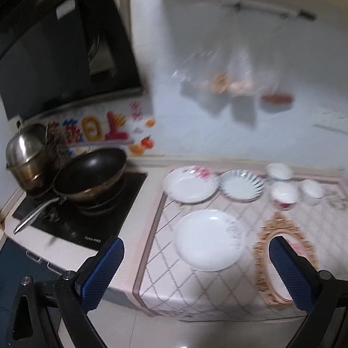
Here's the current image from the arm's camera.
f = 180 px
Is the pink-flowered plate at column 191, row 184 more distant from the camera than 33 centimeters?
Yes.
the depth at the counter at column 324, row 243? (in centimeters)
38.2 centimeters.
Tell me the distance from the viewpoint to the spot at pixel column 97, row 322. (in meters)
0.806 meters.
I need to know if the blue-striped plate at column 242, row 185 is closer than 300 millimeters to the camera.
No.
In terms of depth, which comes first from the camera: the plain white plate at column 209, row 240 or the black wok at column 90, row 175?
The plain white plate.
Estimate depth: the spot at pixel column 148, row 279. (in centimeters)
40.2 centimeters.
